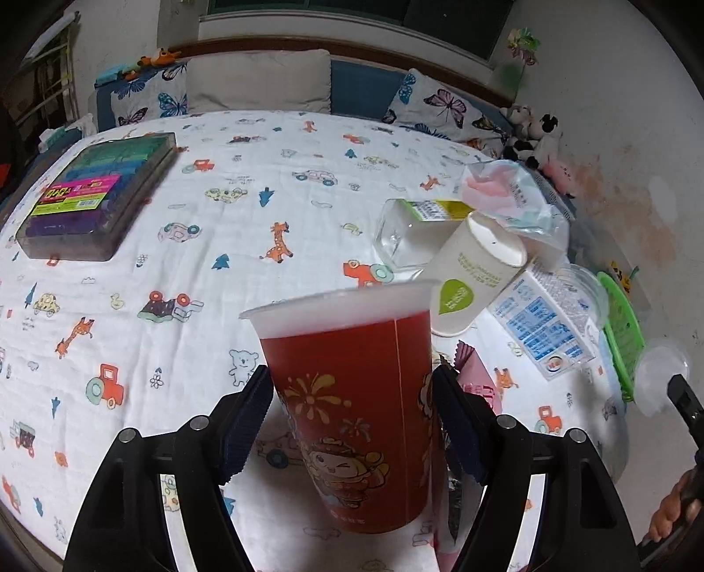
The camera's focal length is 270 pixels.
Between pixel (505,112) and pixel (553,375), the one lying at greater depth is pixel (505,112).
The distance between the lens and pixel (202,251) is 21 cm.
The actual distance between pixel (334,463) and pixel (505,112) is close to 161 cm.
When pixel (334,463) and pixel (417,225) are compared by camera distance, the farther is pixel (417,225).
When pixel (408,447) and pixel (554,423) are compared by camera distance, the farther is pixel (554,423).
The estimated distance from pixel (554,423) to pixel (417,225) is 23 cm.
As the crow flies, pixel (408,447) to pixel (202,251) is 22 cm.
